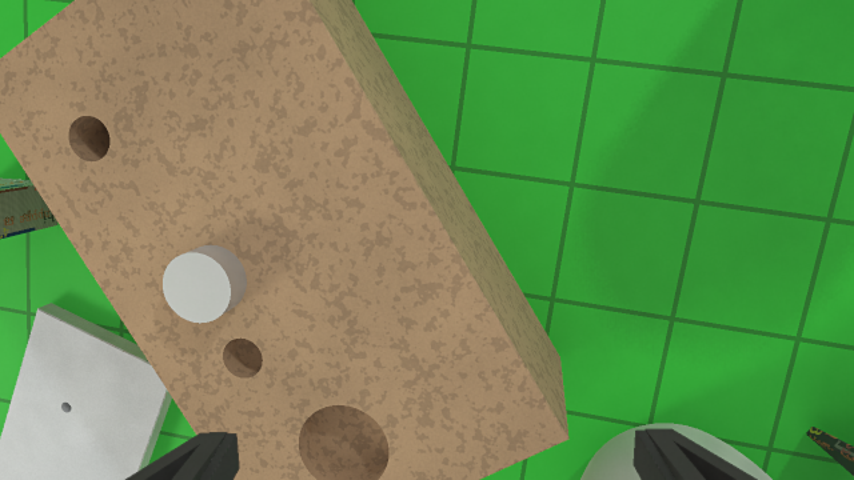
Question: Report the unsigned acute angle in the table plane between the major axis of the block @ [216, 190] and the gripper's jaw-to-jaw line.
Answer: approximately 60 deg

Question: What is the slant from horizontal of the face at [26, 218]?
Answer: approximately 90 deg

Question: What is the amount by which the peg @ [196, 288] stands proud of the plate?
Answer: approximately 0.011 m

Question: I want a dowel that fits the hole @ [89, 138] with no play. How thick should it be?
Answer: approximately 0.014 m

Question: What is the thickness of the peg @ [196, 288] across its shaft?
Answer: approximately 0.022 m

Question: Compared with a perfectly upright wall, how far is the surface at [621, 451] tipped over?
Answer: approximately 11 deg

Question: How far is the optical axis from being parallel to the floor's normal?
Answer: approximately 15 deg

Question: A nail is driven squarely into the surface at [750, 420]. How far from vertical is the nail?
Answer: approximately 0 deg

